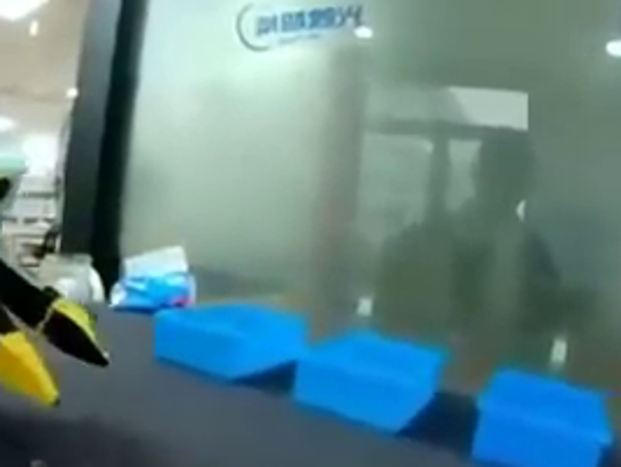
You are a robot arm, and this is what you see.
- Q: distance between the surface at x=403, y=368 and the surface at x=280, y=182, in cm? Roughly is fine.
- approx. 39 centimetres
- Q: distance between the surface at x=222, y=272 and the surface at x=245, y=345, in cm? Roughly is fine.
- approx. 37 centimetres
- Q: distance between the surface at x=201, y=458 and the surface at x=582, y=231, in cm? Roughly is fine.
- approx. 54 centimetres
